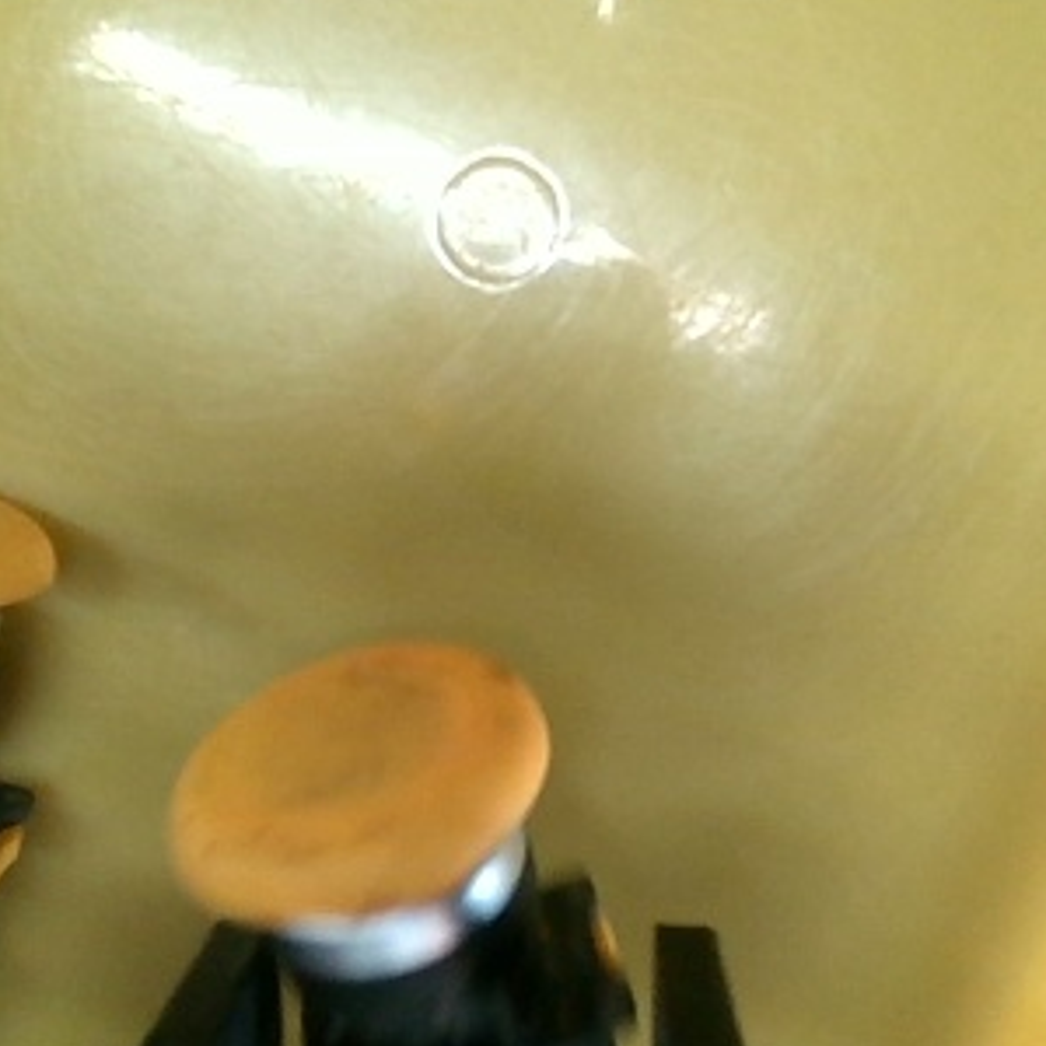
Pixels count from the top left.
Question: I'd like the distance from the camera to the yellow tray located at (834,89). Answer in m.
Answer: ~0.175 m

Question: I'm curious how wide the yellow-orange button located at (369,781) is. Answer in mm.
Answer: ~40 mm

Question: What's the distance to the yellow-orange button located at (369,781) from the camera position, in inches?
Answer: ~5.4 in

